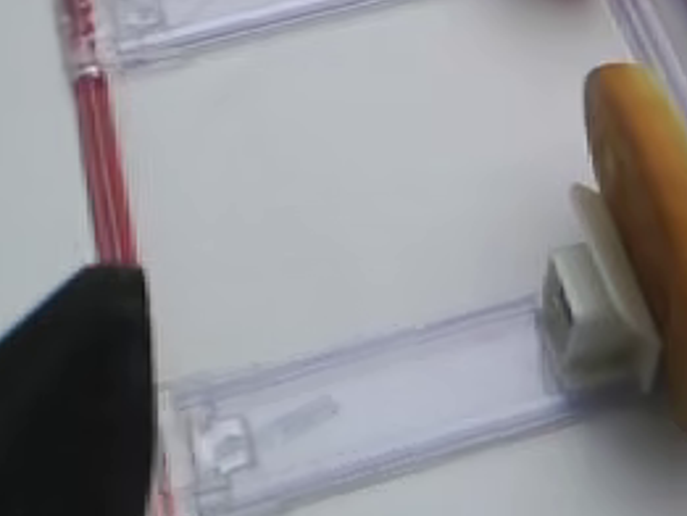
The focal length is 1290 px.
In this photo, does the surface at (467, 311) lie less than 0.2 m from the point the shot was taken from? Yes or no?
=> No
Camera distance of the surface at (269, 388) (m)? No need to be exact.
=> The distance from the camera to the surface at (269, 388) is 0.35 m.
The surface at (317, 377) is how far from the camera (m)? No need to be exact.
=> The depth of the surface at (317, 377) is 0.35 m.
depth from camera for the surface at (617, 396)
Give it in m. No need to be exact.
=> Measured from the camera, the surface at (617, 396) is 0.34 m away.
